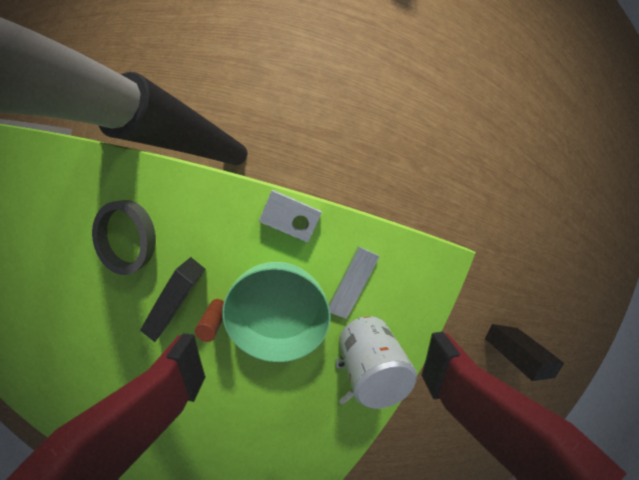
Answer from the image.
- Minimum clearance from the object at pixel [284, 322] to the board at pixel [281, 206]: 3.0 centimeters
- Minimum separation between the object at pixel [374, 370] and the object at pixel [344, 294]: 1.1 centimeters
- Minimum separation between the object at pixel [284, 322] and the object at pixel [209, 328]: 0.7 centimeters
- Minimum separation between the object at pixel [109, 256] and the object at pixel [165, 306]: 4.5 centimeters
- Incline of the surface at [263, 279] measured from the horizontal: 0°
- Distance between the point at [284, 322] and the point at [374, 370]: 13.9 centimeters
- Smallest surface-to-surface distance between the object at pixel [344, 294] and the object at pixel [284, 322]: 0.7 centimeters
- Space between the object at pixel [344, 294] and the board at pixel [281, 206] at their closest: 6.1 centimeters
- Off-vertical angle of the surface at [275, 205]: 90°
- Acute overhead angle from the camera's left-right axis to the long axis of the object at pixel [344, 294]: 65°
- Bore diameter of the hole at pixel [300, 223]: 1.9 centimeters
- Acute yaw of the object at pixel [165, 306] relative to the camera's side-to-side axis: 49°
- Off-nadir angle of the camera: 14°
